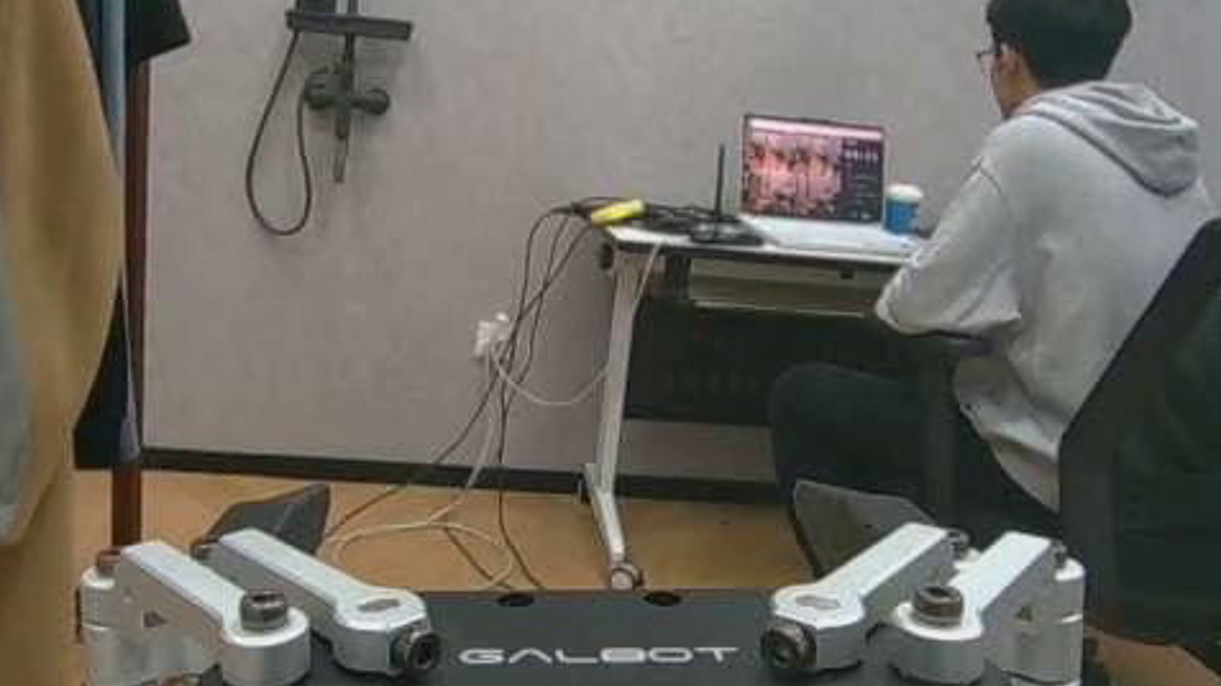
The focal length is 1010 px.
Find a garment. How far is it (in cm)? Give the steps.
Location: (1081, 206)
Endpoints: (965, 408), (1137, 84)
Apparent size = √((1137 − 965)² + (408 − 84)²) = 367 px
Real size ≈ 52.9 cm
Distance from the camera = focal length × real size / apparent size = 1010 × 52.9 / 367 = 145.6 cm
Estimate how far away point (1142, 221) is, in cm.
139.0
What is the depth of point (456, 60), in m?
2.330
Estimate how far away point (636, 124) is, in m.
2.388
